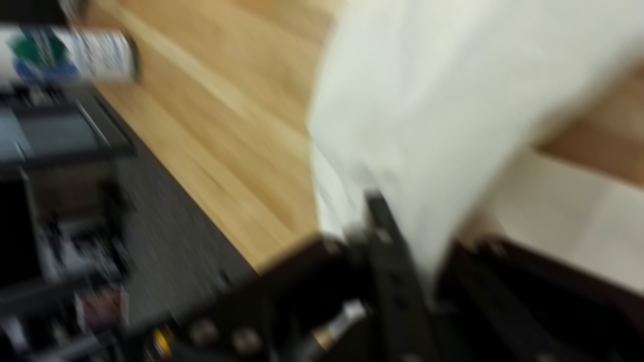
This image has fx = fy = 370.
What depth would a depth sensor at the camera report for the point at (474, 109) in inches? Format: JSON {"value_in": 5.2}
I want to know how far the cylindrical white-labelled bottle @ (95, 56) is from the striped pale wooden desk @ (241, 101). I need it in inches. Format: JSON {"value_in": 10.7}
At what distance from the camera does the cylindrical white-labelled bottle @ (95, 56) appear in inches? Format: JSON {"value_in": 20.6}
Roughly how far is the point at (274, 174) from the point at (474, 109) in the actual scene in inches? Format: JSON {"value_in": 11.1}
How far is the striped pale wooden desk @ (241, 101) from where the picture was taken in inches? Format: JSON {"value_in": 16.1}
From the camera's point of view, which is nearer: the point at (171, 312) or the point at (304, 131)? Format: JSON {"value": "point at (304, 131)"}
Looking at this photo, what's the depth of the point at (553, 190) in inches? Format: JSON {"value_in": 7.8}
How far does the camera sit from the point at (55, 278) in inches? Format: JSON {"value_in": 150.5}
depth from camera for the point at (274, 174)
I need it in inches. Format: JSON {"value_in": 15.5}
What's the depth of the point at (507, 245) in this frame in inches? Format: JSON {"value_in": 4.7}
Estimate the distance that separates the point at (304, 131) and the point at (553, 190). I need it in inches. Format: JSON {"value_in": 8.3}
